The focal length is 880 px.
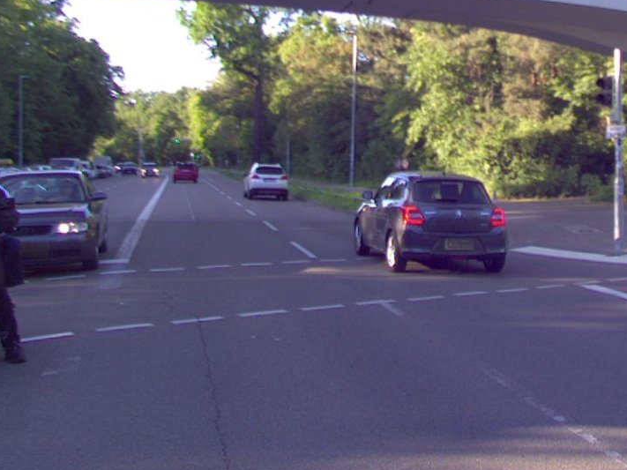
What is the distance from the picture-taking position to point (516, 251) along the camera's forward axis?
11.3 metres

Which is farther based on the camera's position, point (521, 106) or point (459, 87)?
point (459, 87)

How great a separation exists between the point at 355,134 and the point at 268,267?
3979 cm

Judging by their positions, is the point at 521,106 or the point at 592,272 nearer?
the point at 592,272

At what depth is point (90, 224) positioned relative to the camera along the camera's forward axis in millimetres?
12546

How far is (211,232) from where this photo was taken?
18.7 meters

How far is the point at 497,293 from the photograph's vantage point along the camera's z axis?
33.6ft

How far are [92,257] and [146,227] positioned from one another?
22.9 feet

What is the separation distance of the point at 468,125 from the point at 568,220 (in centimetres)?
1489

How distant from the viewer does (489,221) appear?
11176 mm

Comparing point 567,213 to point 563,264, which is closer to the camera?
point 563,264

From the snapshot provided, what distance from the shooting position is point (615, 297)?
9.89 m

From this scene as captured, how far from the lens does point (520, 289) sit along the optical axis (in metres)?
10.5

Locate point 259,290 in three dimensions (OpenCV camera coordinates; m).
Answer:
(-0.58, 0.61, 10.42)

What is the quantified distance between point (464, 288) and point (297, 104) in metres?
52.9

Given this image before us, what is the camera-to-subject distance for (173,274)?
1203 centimetres

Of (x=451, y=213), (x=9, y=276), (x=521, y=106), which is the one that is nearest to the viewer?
(x=9, y=276)

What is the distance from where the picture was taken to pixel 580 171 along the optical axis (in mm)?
31856

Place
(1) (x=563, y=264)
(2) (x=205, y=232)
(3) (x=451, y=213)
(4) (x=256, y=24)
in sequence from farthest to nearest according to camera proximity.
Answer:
(4) (x=256, y=24) > (2) (x=205, y=232) > (1) (x=563, y=264) > (3) (x=451, y=213)

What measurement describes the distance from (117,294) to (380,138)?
3894cm

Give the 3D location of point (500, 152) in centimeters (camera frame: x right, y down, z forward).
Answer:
(702, -298, 3230)

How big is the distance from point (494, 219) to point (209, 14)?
6469cm

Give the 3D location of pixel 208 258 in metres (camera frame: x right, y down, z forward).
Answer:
(-1.54, 0.33, 13.80)
